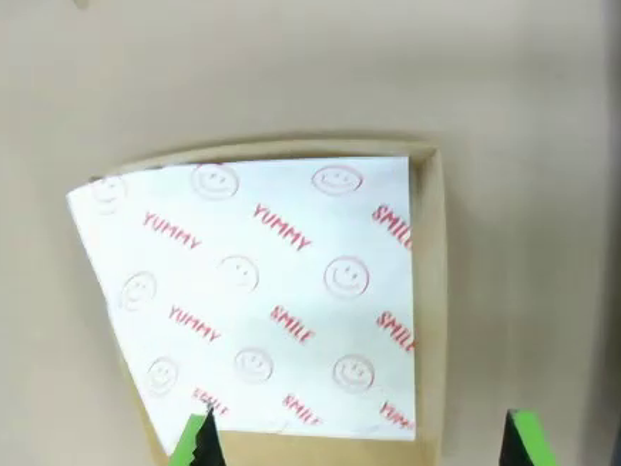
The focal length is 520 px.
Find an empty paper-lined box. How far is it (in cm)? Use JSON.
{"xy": [295, 463], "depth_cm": 23.0}
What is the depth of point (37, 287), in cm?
23.8
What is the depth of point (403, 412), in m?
0.226
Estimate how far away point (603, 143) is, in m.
0.175
